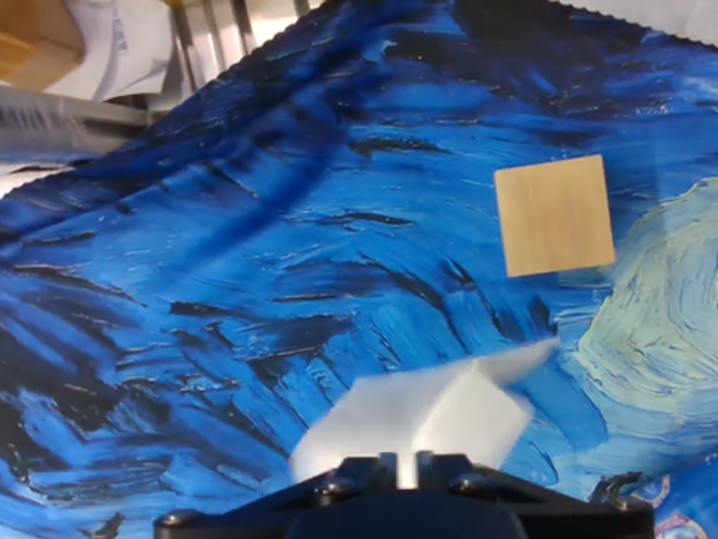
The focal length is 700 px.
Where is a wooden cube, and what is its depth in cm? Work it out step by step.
Location: (554, 214)
Edges: (500, 223), (607, 209)
Size in pixels = sqrt((607 - 500)**2 + (223 - 209)**2) = 108 px
Actual size ~ 5.8 cm
Depth = focal length * actual size / size in pixels = 700 * 5.8 / 108 = 37.6 cm
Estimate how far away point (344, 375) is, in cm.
46.2
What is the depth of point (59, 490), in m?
0.494
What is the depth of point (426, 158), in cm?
43.8
